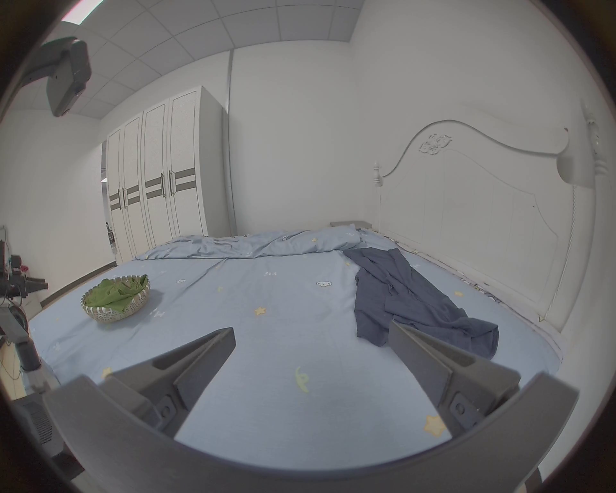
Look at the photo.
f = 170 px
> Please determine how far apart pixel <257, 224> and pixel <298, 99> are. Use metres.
1.548 m.
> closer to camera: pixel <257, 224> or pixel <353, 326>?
Pixel <353, 326>.
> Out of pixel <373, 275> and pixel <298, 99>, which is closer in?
Pixel <373, 275>.
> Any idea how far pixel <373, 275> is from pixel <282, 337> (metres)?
0.384 m.
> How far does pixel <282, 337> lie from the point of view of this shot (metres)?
0.339 m.
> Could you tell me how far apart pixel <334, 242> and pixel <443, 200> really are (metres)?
0.584 m.
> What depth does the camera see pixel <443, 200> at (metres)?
0.589 m.
